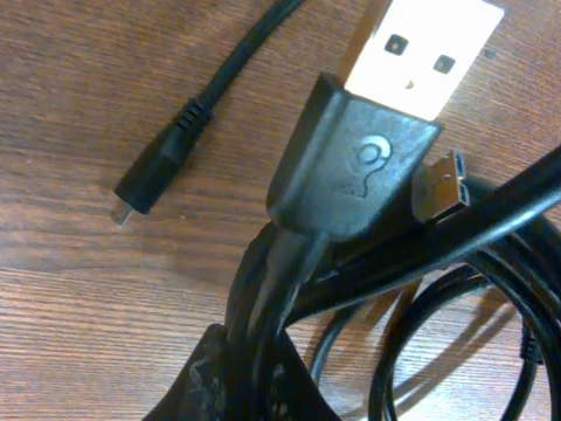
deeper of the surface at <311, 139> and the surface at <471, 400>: surface at <471, 400>
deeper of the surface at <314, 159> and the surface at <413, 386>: surface at <413, 386>
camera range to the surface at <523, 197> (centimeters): 6.7
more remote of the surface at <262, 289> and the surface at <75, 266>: surface at <75, 266>
